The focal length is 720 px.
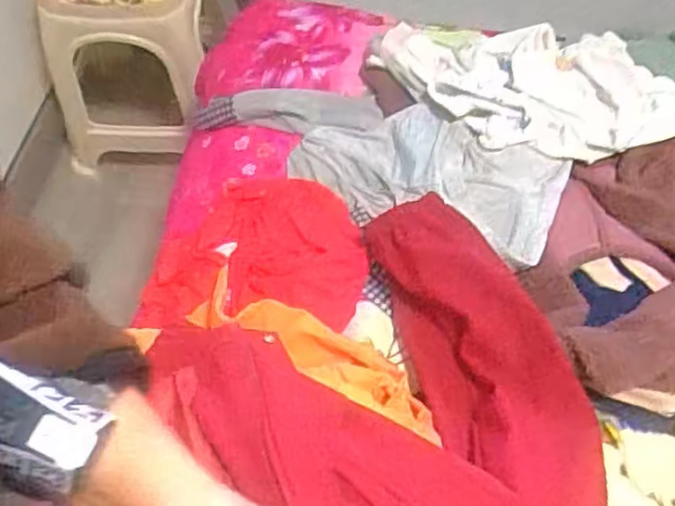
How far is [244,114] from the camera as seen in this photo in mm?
1027

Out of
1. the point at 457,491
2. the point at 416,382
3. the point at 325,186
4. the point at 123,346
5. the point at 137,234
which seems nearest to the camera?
the point at 123,346

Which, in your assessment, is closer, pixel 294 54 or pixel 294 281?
pixel 294 281

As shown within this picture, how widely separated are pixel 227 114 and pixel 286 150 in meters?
0.128

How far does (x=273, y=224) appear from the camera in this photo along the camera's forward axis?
2.983 ft

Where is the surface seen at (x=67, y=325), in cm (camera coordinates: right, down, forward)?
(-12.3, 3.3, 33.2)

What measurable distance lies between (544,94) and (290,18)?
16.52 inches

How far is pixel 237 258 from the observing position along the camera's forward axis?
35.15 inches

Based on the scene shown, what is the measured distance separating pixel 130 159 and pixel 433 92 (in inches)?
36.49

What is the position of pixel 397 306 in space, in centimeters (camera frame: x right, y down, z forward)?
(7.1, 6.3, 86.0)

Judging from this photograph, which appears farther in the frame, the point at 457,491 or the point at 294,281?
the point at 294,281

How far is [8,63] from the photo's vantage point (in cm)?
137.4

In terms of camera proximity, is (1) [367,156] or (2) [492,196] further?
(1) [367,156]

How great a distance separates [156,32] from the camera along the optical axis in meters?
1.369

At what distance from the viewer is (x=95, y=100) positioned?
1.547 meters

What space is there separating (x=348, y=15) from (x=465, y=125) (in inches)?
13.72

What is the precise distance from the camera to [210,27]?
5.844ft

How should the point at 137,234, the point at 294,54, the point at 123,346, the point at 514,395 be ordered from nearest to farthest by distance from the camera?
the point at 123,346 → the point at 514,395 → the point at 294,54 → the point at 137,234

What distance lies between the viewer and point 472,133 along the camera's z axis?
0.897 metres

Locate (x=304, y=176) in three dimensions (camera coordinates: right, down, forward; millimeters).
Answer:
(-44, -102, 967)

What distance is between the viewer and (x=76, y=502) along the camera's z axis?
0.333m

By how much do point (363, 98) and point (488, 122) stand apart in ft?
0.624

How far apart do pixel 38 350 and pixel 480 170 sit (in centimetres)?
65.4
